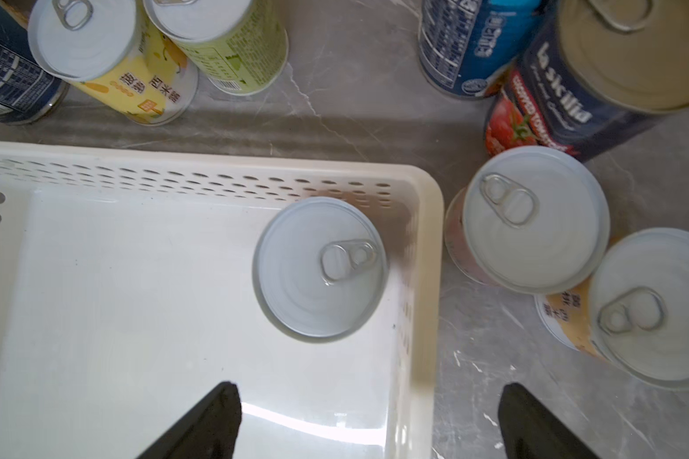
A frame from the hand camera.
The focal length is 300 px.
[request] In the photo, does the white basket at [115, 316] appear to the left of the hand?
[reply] yep
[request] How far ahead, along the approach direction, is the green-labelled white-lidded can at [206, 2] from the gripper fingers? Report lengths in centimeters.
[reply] 16.7 centimeters
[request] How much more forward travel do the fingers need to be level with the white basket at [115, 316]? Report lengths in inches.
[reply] 4.6 inches
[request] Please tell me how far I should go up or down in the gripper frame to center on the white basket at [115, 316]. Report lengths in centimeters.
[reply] 7.4 centimeters down
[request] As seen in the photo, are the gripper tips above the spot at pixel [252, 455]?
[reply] yep
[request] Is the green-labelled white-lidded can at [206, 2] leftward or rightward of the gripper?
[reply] left
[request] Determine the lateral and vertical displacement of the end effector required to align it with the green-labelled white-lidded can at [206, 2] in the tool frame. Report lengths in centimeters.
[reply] 10.3 centimeters left / 12.4 centimeters up
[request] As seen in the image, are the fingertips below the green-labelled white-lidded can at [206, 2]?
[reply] yep
